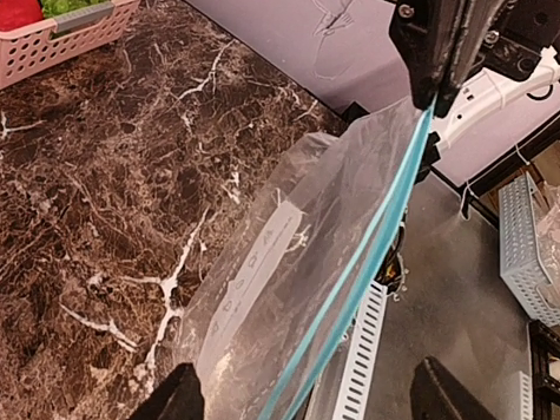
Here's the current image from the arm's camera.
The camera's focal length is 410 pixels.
lateral correction for the pink basket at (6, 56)	Left
end effector advance needed to reach the pink basket	25.5 centimeters
the dark pepper L/R of the gripper	Left
wrist-cam vertical offset from the gripper axis to the dark pepper	10.0 centimeters up
TCP to the dark pepper along tool axis	28.2 centimeters
